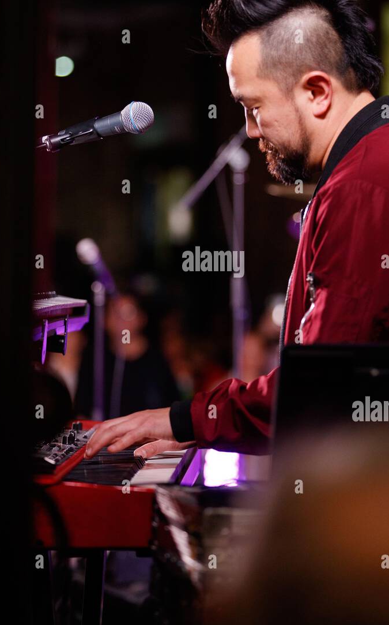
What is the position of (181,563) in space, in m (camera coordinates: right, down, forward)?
(-0.03, 0.48, 3.02)

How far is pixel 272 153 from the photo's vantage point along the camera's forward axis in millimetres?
3990

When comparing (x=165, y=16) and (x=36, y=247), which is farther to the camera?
(x=165, y=16)

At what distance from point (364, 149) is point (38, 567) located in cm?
114

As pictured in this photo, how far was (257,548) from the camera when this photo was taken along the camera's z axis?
284cm

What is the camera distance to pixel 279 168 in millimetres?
4051

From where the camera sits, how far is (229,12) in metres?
3.87

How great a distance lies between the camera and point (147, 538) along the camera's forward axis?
321 cm

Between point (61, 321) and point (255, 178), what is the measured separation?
10873mm

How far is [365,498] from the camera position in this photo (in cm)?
280

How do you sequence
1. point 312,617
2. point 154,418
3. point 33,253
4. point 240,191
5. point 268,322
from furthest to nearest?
point 240,191 → point 268,322 → point 154,418 → point 312,617 → point 33,253

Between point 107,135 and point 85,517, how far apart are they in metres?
1.15

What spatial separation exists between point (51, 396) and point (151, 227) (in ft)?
48.8

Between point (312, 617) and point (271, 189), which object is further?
point (271, 189)

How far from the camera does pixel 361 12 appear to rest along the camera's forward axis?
3.91m

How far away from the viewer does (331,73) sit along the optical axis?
376cm

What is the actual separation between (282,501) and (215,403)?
0.56 metres

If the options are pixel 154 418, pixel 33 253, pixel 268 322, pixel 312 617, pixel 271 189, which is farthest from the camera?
pixel 268 322

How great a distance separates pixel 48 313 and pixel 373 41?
105cm

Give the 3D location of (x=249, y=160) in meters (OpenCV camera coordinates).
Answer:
(0.52, -1.43, 14.75)

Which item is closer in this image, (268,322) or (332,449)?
(332,449)

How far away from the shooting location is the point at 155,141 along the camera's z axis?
19072mm

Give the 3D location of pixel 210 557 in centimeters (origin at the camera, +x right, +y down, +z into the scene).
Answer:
(3, 45, 288)
